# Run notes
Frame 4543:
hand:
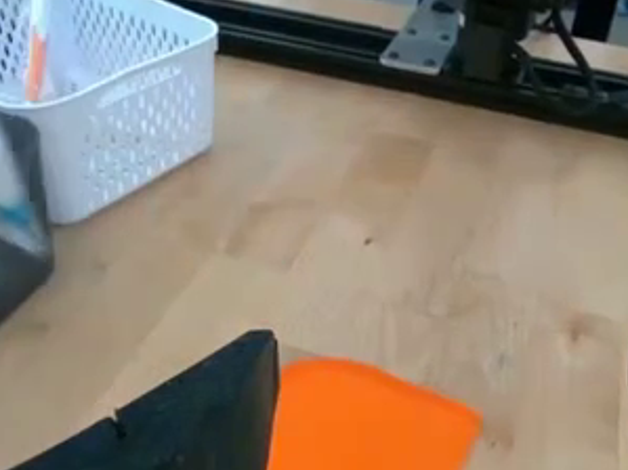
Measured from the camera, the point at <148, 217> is 43 cm away.
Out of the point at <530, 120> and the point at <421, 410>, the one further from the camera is the point at <530, 120>.
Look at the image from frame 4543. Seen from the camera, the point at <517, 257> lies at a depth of 40 cm.
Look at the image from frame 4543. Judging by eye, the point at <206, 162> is 47 cm from the camera.
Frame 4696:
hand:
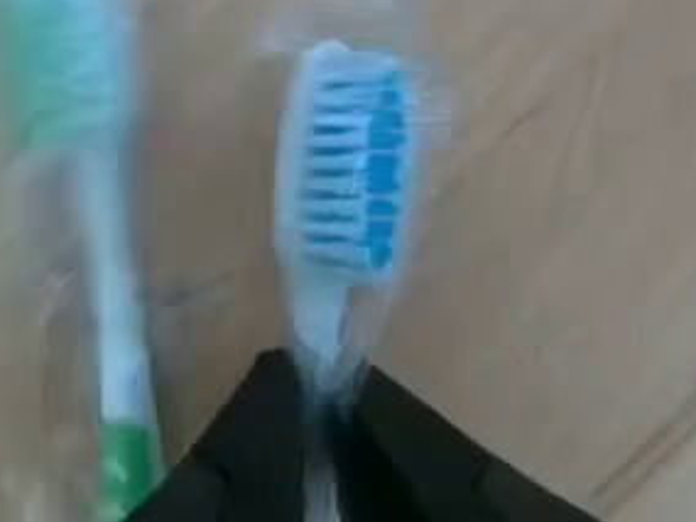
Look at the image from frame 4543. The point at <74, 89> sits 55 cm from the camera.
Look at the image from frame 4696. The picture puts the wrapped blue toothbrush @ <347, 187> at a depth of 9 cm.
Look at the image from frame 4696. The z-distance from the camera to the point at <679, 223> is 11 cm.
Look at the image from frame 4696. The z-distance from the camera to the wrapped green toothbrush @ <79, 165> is 9 cm.
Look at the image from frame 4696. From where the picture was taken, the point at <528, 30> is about 10 cm away.
